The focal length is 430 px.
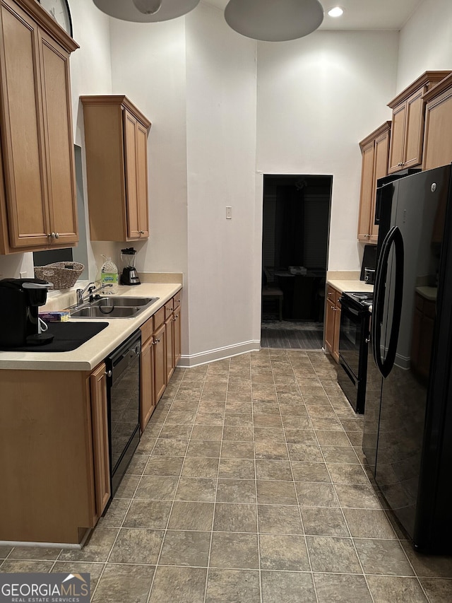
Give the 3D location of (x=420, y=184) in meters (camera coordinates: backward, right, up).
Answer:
(-2.00, 0.90, 0.54)

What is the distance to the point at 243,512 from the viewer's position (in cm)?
231

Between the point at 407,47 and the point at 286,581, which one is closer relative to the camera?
the point at 286,581

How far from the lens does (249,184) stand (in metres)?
5.01

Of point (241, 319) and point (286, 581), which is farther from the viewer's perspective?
point (241, 319)

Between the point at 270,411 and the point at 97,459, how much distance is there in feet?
6.11

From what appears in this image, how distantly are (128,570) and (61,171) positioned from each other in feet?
6.71

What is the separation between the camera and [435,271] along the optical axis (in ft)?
6.07

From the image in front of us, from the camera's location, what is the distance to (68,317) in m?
2.84

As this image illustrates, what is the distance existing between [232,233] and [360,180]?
168 centimetres

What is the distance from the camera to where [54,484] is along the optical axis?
78.0 inches

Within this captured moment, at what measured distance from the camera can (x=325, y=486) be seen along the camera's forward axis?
8.38 ft

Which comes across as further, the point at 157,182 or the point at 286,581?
the point at 157,182

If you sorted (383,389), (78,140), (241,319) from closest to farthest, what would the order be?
(383,389), (78,140), (241,319)

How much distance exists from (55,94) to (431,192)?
1.99m

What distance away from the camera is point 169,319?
3871 mm

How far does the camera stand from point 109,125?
3.59 m

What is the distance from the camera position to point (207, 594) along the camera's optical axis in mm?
1780

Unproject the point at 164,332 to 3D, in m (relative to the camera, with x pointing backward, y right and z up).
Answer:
(-3.68, -0.52, -0.26)

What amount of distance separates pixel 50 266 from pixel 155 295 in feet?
3.11

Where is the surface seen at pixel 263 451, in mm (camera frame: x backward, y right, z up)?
(-2951, 254, -1024)

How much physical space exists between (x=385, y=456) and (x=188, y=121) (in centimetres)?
351

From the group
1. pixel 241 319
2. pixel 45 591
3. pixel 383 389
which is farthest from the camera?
pixel 241 319
